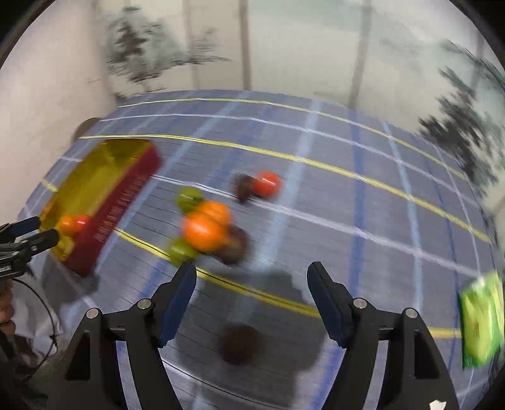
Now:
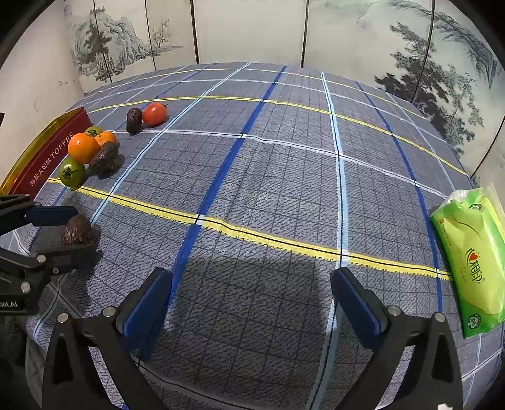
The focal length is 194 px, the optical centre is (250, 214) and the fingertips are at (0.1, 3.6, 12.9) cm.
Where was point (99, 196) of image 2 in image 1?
[243, 292]
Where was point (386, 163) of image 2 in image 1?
[440, 251]
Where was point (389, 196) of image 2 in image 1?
[439, 283]
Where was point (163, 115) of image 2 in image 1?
[275, 187]
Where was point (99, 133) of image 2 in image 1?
[206, 202]
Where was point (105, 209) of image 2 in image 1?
[259, 309]
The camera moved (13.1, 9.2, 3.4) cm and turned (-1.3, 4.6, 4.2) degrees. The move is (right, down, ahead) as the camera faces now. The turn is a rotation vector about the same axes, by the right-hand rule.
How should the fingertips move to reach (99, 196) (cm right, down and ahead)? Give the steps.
Match in image 1: (243, 292)
Lens distortion: too large to triangulate
Estimated depth ~ 15.3 cm
Right of the camera ~ -15.4 cm
Down from the camera ~ -1.8 cm
Offset = (right, down, depth) - fingertips = (-15.4, -1.8, 15.3) - (0.1, 3.6, 12.9) = (-15.5, -5.4, 2.4) cm
Between the fingers? no
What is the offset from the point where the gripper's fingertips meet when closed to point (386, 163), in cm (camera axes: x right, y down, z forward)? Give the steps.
Match in image 1: (440, 251)
Lens distortion: too large to triangulate
Estimated depth ~ 17.8 cm
Right of the camera ~ 15.6 cm
Down from the camera ~ -5.8 cm
Offset = (right, down, depth) - fingertips = (15.6, -5.8, 17.8) - (0.1, 3.6, 12.9) = (15.5, -9.4, 4.9) cm
Between the fingers? no
